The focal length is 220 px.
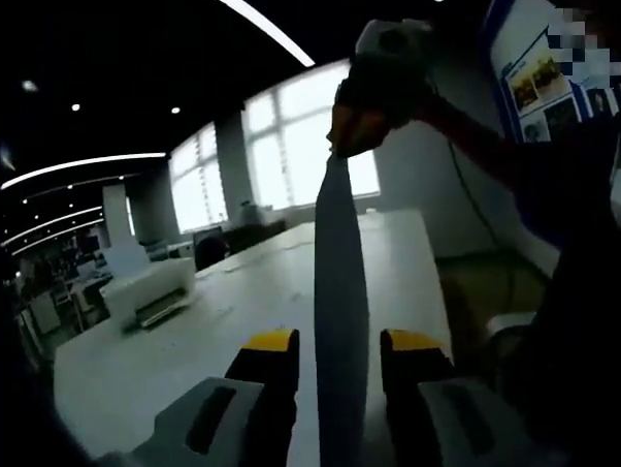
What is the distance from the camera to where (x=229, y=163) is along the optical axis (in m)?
3.115

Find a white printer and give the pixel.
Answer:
(146, 291)

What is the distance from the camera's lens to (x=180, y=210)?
13.098 ft

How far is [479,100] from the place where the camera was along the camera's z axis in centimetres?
143.7

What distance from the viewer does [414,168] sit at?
2051 millimetres

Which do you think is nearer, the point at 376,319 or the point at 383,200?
the point at 376,319

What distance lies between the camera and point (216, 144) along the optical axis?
10.404ft

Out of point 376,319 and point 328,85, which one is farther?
point 328,85

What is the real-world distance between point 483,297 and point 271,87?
3515mm

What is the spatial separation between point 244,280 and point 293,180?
2060 millimetres

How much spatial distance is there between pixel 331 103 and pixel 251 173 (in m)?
1.463

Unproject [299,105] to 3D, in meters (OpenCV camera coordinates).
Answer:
(-0.176, -1.612, 2.439)

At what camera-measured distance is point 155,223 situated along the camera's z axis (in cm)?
467.6

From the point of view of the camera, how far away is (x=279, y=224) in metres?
2.779

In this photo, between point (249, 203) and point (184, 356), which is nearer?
point (184, 356)

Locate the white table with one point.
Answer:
(140, 364)

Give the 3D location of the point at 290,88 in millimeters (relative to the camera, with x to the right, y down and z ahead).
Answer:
(-321, -1912, 2431)

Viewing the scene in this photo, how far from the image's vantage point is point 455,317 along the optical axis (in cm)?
130.5

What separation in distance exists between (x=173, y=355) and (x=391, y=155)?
7.836ft
